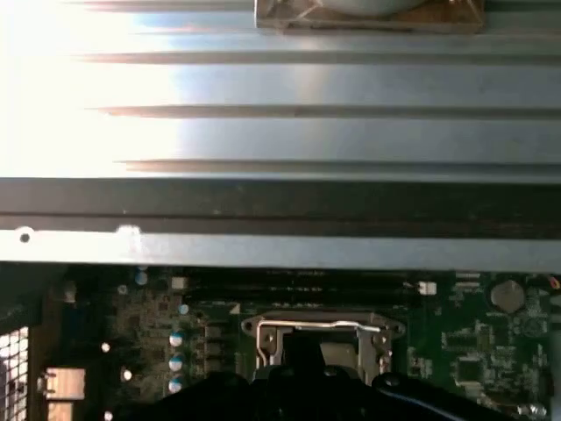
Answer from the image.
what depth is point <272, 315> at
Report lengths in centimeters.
Measured from the camera, point <272, 315> is 22.0cm away.
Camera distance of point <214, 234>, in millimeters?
Looking through the camera, point <214, 234> is about 74mm away.
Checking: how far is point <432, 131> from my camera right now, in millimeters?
Point <432, 131> sits 245mm from the camera.
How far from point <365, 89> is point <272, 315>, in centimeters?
Straight-line distance, point <272, 315> to point <365, 89>: 17.0cm.
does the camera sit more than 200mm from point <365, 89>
Yes
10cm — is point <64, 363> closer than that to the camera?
No
